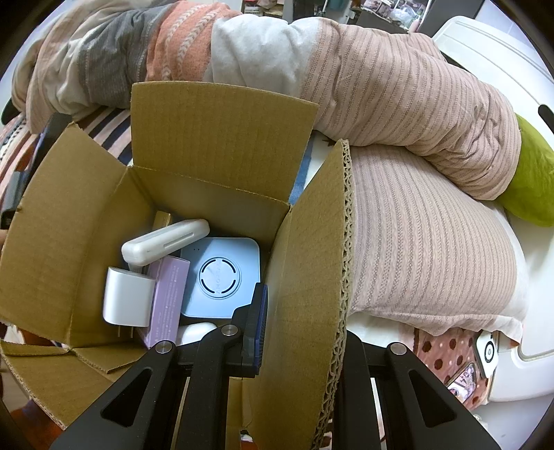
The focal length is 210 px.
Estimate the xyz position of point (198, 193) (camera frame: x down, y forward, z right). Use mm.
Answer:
(-34, 161, -62)

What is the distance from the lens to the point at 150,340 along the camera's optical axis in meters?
0.15

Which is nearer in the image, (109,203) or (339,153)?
(339,153)

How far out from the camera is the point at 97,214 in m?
0.12

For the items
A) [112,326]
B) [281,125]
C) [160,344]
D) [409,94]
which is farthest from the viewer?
[409,94]

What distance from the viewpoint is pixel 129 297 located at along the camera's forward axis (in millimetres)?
134

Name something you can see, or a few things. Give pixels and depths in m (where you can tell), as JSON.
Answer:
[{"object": "green cushion", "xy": [533, 183]}, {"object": "phone", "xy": [464, 377]}, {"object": "white case", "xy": [166, 242], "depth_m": 0.158}, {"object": "cardboard box", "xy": [312, 277], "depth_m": 0.079}, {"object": "purple box", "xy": [170, 298], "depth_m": 0.163}, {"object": "white container", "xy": [502, 52]}]

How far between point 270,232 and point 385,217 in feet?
0.41

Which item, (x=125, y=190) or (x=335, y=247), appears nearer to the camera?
(x=335, y=247)

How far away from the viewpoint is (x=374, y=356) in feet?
0.21

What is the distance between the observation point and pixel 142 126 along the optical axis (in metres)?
0.12

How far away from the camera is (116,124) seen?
29.0cm

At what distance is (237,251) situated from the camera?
0.685ft

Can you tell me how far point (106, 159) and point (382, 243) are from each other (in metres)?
0.26

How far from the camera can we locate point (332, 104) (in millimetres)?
235

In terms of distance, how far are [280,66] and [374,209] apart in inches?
8.19

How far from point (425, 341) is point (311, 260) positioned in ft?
0.93

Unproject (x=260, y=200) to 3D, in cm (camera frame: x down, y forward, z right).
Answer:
(-2.5, 15.4, -1.1)
